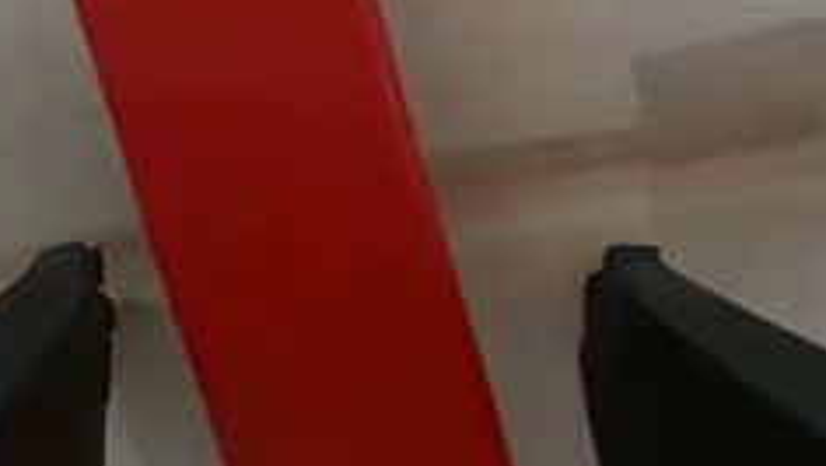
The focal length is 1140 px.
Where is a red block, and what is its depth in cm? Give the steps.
Position in the image: (232, 29)
Opposite edges: (199, 370), (461, 293)
Span in pixels = sqrt((461 - 199)**2 + (370 - 293)**2) = 273 px
Actual span ~ 2.3 cm
Depth = focal length * actual span / span in pixels = 1140 * 2.3 / 273 = 9.6 cm
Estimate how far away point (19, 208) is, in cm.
11.2
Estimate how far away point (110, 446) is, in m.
0.11
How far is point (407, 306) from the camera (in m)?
0.09
